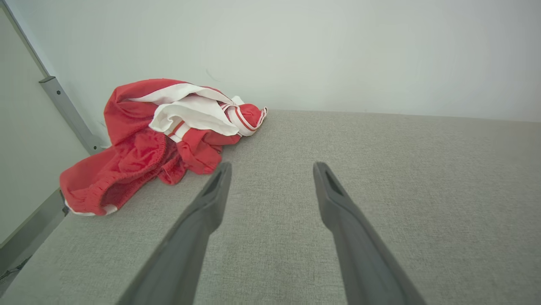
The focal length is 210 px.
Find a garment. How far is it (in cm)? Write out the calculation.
Pixel: (149, 153)
Edge pixels: (136, 82), (176, 182)
Size in pixels = sqrt((176 - 136)**2 + (182 - 82)**2) = 108 px
Real size ~ 13.6 cm
Depth = focal length * real size / size in pixels = 210 * 13.6 / 108 = 26.4 cm
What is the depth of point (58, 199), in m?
0.627
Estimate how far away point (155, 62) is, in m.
0.579
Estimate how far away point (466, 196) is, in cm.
24.2
